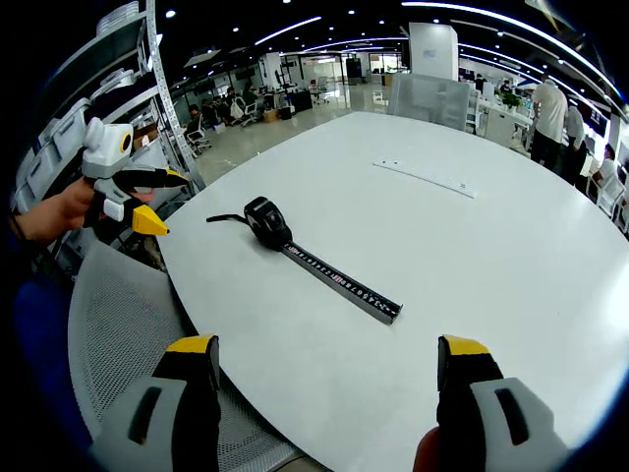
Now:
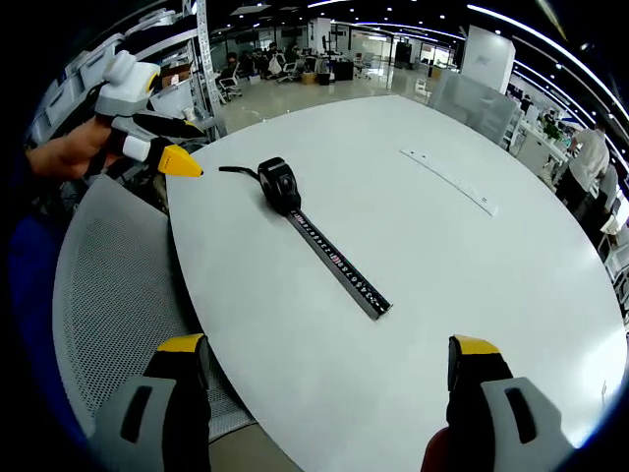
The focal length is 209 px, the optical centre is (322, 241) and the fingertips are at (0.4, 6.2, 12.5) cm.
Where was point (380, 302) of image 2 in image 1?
[390, 306]
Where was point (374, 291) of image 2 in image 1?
[382, 298]
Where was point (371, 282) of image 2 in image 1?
[376, 291]
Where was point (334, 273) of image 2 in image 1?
[340, 292]
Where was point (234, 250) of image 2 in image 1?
[238, 292]
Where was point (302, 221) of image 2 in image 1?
[297, 252]
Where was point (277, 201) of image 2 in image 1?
[269, 238]
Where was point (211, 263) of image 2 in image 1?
[219, 308]
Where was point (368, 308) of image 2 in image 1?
[380, 315]
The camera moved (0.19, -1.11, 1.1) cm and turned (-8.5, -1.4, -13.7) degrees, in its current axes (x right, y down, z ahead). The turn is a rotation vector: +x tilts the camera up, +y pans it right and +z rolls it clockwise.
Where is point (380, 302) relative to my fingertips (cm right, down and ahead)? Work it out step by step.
Same point in image 1: (390, 306)
Lens distortion: too large to triangulate
Estimated depth ≈ 24.9 cm
Right of the camera ≈ 7.4 cm
Down from the camera ≈ 7.7 cm
Offset = (right, down, depth) - fingertips = (7.4, 7.7, 24.9) - (0.4, 6.2, 12.5) = (7.0, 1.5, 12.4) cm
Between the fingers? no
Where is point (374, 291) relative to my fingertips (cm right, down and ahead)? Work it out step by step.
Same point in image 1: (382, 298)
Lens distortion: too large to triangulate
Estimated depth ≈ 25.8 cm
Right of the camera ≈ 6.8 cm
Down from the camera ≈ 6.5 cm
Offset = (right, down, depth) - fingertips = (6.8, 6.5, 25.8) - (0.4, 6.2, 12.5) = (6.4, 0.3, 13.3) cm
Between the fingers? no
